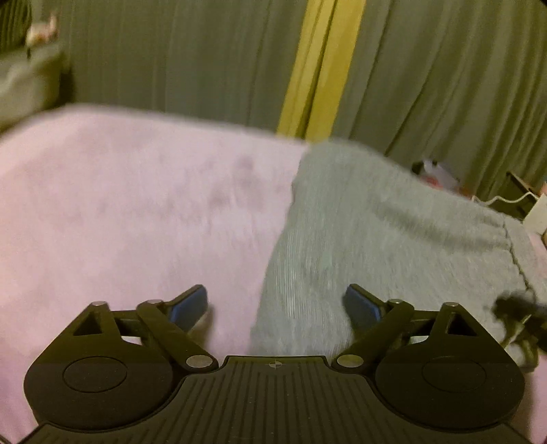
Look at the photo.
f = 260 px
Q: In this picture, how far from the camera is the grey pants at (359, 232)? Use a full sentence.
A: From the viewpoint of this photo, the grey pants at (359, 232) is 18 cm away.
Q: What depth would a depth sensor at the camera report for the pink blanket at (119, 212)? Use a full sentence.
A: Relative to the camera, the pink blanket at (119, 212) sits at a depth of 22 cm.
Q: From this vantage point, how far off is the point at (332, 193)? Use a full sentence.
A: The camera is separated from the point at (332, 193) by 19 cm.
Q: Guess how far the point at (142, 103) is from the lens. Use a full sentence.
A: The distance between the lens and the point at (142, 103) is 100 cm.
